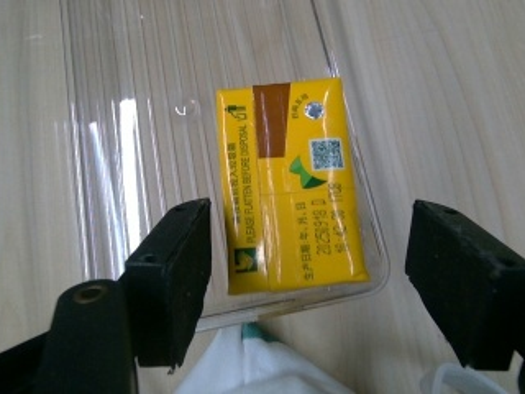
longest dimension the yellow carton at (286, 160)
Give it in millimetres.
61 mm
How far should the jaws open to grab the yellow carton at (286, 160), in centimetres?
3.8 cm
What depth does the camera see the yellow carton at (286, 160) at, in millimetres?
104 mm
